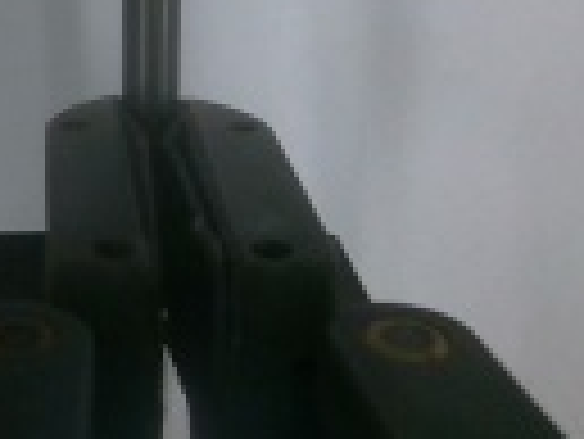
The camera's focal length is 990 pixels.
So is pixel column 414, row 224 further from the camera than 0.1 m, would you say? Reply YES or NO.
YES
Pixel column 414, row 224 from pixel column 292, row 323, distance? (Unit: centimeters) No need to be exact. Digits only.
9
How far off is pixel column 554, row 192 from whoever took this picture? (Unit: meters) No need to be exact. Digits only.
0.16
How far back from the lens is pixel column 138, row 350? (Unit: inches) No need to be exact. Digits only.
3
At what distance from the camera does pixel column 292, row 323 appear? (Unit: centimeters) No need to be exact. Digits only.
8
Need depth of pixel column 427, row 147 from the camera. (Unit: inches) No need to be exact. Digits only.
6
